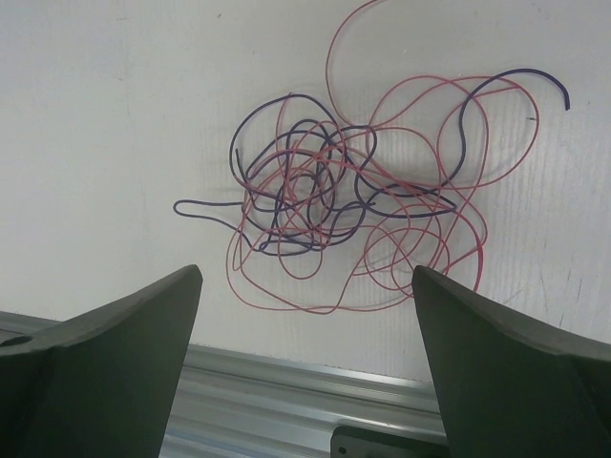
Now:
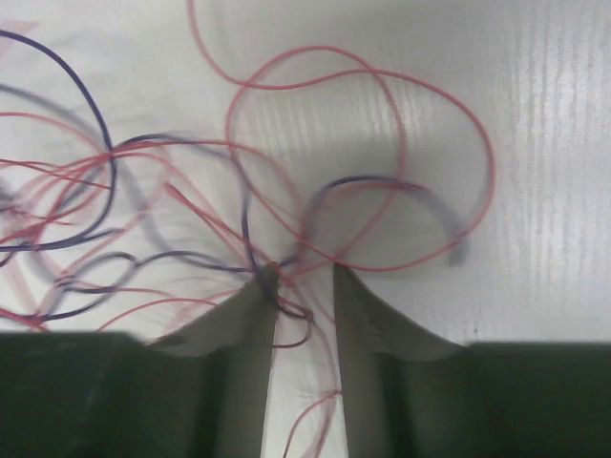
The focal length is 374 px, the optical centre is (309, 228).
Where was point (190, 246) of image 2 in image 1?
[231, 199]
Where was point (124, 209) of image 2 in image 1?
[192, 170]
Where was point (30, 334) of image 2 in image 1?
on the gripper
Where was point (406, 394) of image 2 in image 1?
on the gripper
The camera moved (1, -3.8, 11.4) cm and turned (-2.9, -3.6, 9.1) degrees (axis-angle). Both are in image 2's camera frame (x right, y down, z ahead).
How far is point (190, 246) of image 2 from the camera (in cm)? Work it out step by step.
Same point in image 1: (231, 199)
Lens distortion: small
With the camera's turn undone = (231, 199) rotated by (2.9, 3.6, -9.1) degrees = (250, 191)
Disparity in x = 250 - 190 = 60 px
Pixels from centre = 250 - 309 = -59 px
Depth = (focal length * move right - pixels from centre * move ahead) / disparity = (374 * 1 - (-59) * 11.4) / 60 = (374 - (-672.6)) / 60 = 1046.6 / 60 = 17.4 cm
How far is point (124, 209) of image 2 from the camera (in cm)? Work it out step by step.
Same point in image 1: (192, 170)
Lens distortion: small
With the camera's turn undone = (192, 170) rotated by (2.9, 3.6, -9.1) degrees = (207, 169)
Disparity in x = 207 - 124 = 83 px
Pixels from centre = 207 - 309 = -102 px
Depth = (focal length * move right - pixels from centre * move ahead) / disparity = (374 * 1 - (-102) * 11.4) / 83 = (374 - (-1162.8)) / 83 = 1536.8 / 83 = 18.5 cm
